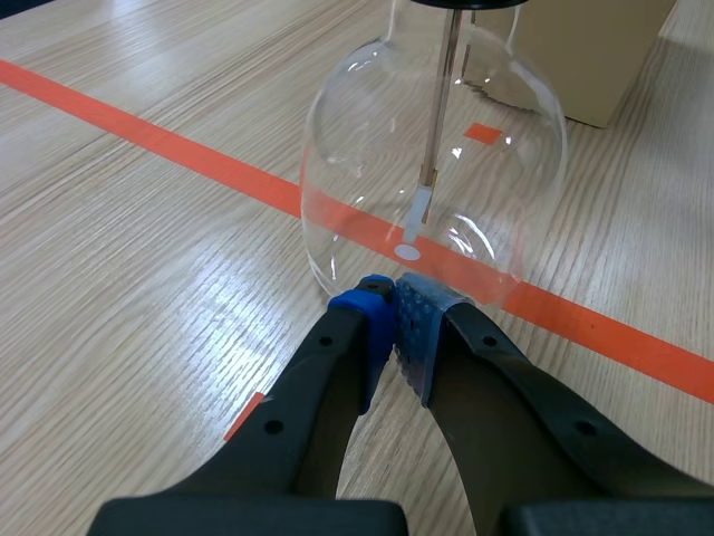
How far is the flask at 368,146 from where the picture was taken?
I'd say 25 centimetres.

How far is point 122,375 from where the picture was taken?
I'd say 16 centimetres.

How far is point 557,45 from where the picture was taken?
I'd say 26 centimetres.

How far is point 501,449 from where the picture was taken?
I'd say 9 centimetres.

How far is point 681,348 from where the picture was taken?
I'd say 18 centimetres.

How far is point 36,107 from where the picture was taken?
I'd say 27 centimetres.

